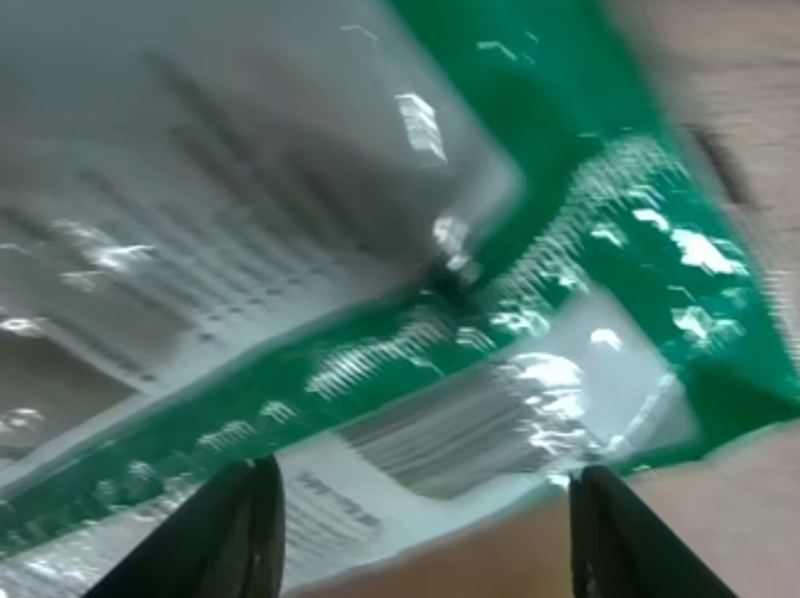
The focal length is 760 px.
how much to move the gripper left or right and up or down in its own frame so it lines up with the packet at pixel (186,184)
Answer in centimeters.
To center the packet at pixel (186,184) on the tool axis, the gripper moves 2.8 cm to the left and 3.7 cm up.

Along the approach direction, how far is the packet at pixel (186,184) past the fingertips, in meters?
The approach-axis offset between the TCP and the packet at pixel (186,184) is 0.018 m.

